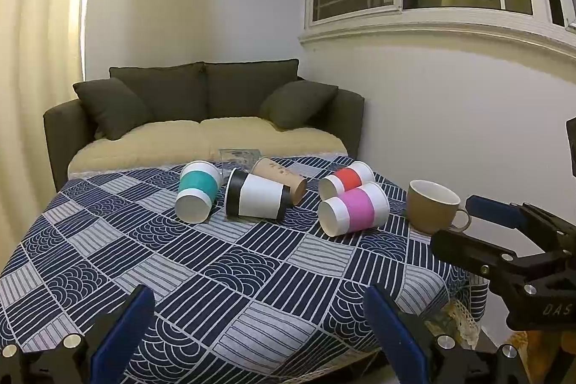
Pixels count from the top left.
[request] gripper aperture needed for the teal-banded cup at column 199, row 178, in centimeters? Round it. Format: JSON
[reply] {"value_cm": 6}
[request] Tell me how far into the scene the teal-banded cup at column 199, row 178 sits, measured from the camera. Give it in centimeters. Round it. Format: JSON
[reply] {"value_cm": 40}
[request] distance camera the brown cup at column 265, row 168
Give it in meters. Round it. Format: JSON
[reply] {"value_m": 0.45}
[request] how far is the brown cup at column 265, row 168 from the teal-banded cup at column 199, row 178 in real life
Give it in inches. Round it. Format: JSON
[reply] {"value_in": 5}
